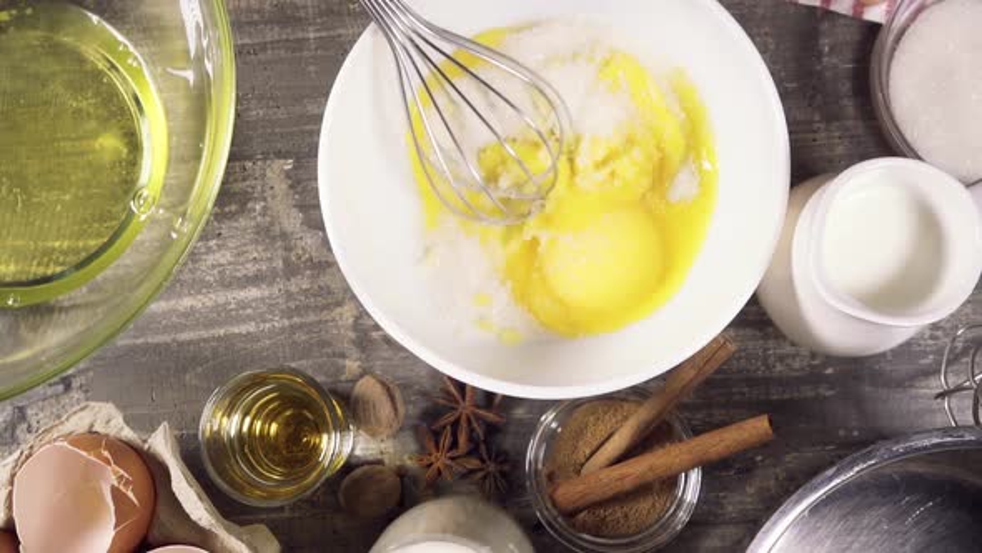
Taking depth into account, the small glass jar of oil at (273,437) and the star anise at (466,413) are 2.8 in apart.
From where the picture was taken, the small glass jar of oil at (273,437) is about 21.5 in away.
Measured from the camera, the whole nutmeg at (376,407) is 21.1 in away.
